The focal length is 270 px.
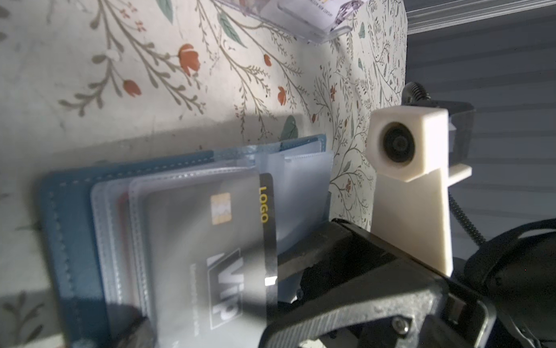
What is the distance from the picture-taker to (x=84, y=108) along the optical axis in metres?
0.087

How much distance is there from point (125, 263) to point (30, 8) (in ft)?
0.239

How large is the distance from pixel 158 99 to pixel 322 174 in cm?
9.4

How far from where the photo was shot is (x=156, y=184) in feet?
0.310

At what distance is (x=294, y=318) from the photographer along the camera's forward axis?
0.104m

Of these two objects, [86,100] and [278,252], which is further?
[278,252]

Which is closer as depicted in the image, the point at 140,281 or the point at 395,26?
the point at 140,281

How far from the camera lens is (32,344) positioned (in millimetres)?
77

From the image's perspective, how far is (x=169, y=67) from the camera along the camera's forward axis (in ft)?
0.367

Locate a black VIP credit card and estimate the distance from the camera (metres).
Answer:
[220,269], 0.114 metres

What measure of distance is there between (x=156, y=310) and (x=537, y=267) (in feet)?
0.682

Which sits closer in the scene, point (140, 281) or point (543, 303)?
point (140, 281)

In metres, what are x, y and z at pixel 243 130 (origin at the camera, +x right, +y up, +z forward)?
(-0.019, 0.023, 0.152)

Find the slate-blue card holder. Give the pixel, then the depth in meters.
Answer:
[66,236], 0.080 meters

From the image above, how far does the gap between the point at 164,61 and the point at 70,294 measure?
0.269 feet

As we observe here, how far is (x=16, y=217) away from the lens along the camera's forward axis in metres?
0.074

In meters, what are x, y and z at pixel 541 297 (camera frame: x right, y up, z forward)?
(0.153, -0.067, 0.152)

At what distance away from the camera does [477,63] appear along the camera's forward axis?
638 millimetres

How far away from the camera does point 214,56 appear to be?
0.132 meters
